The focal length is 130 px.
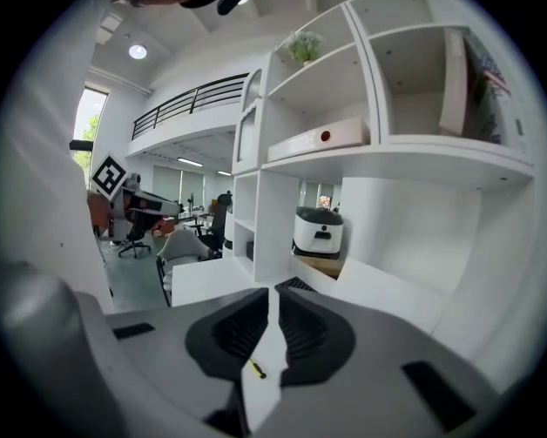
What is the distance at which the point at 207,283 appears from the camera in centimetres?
53.1

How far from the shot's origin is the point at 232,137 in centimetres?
275.7

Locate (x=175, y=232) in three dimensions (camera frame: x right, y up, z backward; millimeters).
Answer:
(-962, -133, -1119)

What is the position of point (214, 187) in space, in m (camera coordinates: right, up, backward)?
(-2.621, 1.404, -5.523)

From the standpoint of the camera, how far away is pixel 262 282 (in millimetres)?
587

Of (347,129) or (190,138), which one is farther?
(190,138)

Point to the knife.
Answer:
(256, 369)

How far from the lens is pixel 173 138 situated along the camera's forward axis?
2.21 m

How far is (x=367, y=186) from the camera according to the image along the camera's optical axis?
0.95 meters

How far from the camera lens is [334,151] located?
0.25 meters

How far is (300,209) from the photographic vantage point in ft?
4.55

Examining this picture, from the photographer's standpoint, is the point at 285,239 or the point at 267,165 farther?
the point at 285,239

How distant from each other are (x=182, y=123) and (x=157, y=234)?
2803 mm

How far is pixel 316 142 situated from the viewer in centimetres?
27.6

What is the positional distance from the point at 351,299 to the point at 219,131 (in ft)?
9.68

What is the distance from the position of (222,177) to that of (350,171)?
609.1 cm

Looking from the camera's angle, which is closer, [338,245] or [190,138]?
[338,245]

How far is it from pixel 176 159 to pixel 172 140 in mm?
2567
